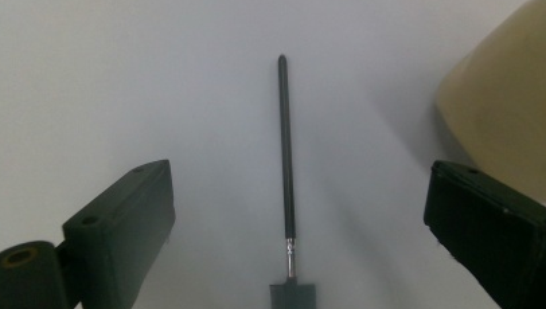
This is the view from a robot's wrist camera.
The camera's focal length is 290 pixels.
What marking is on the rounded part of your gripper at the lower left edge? A brownish-gold ring
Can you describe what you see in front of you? A thin dark stick with a shiny metal section lies on a plain pale surface, with a dark grey squarish piece at its lower end. Part of a smooth beige rounded object shows at the upper right. Your dark gripper jaws are visible at the left and right edges.
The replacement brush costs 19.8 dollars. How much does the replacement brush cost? The replacement brush costs 19.8 dollars.
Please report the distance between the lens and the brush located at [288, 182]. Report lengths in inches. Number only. 6.8
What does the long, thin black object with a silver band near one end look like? A brush
